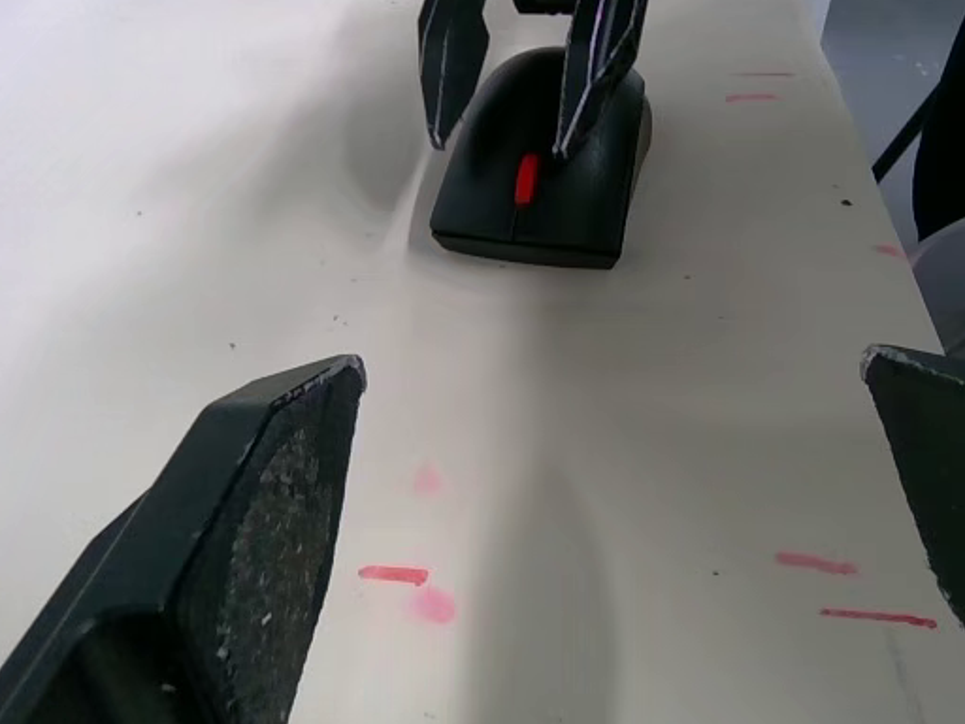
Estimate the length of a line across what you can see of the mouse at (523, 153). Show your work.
Real size: about 5.7 cm
Edge pixels: (459, 137), (634, 182)
Apparent size = sqrt((634 - 459)^2 + (182 - 137)^2) = 181 px
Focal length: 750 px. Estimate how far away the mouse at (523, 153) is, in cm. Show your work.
Distance = focal length * real size / apparent size = 750 * 5.7 / 181 = 23.6 cm
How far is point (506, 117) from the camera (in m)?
0.234
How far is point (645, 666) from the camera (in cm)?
14.3
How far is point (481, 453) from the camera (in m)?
0.178
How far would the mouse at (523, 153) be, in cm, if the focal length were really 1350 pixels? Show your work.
Distance = focal length * real size / apparent size = 1350 * 5.7 / 181 = 42.5 cm
